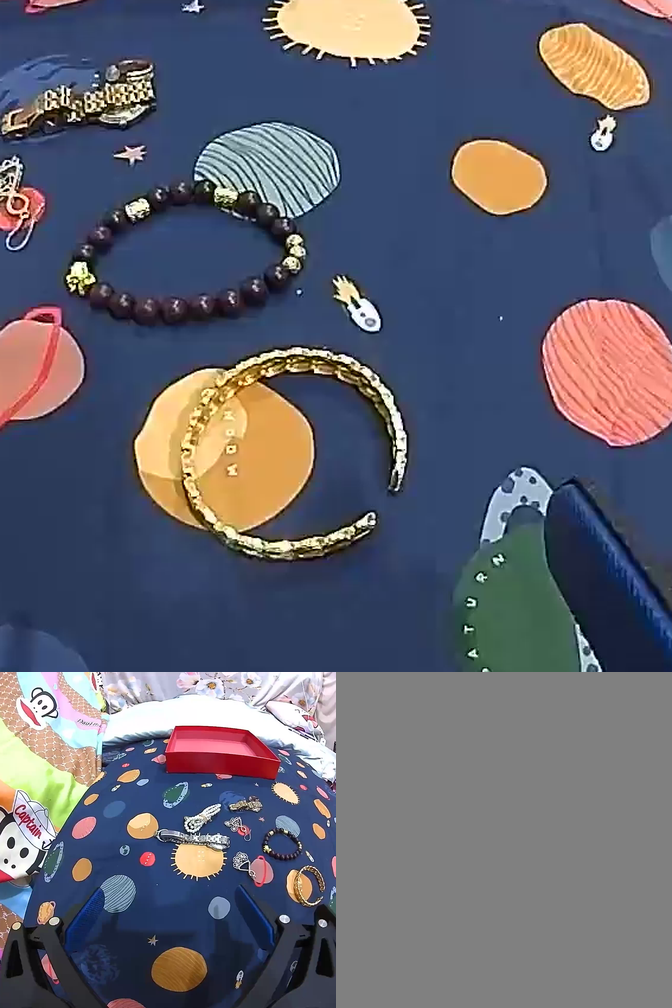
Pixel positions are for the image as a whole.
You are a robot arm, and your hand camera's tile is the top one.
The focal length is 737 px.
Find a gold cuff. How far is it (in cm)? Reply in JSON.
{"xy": [295, 453], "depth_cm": 18.8}
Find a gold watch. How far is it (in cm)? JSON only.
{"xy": [82, 103], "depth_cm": 27.1}
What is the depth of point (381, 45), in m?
0.29
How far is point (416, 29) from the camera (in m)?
0.30
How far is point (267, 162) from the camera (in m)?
0.25
